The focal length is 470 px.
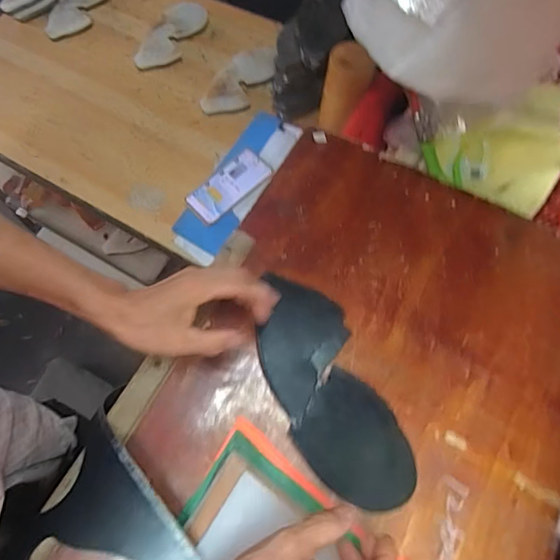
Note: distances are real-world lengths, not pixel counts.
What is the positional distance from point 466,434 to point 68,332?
1.341 meters

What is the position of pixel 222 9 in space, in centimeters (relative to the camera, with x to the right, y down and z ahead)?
(-13.6, -64.2, 99.4)

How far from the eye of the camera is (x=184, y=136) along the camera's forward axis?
0.902 metres

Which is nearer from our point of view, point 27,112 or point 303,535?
point 303,535

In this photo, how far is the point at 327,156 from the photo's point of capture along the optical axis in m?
0.657

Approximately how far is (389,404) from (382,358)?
0.047m

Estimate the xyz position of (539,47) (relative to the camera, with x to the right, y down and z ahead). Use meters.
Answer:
(0.222, -0.201, 0.393)

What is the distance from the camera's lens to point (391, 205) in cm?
62.9

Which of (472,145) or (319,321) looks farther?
(472,145)

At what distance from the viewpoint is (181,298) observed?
17.27 inches

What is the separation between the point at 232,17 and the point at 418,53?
2.545 feet

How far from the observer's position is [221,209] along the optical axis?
2.716 feet

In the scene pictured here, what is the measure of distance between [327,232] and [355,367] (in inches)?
6.49

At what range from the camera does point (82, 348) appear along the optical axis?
1.517 meters

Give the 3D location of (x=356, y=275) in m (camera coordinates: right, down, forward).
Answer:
(0.091, -0.012, 0.592)

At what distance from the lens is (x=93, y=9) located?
98.7cm

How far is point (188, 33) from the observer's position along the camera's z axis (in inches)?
38.16

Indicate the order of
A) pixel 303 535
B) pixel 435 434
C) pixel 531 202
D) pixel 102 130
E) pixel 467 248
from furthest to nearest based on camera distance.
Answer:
pixel 102 130, pixel 531 202, pixel 467 248, pixel 435 434, pixel 303 535

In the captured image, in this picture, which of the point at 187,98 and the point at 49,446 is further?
the point at 187,98

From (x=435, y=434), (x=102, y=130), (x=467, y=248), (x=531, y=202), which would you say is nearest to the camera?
(x=435, y=434)

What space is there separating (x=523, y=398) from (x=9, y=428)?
557mm

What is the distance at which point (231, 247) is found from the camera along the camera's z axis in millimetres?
573
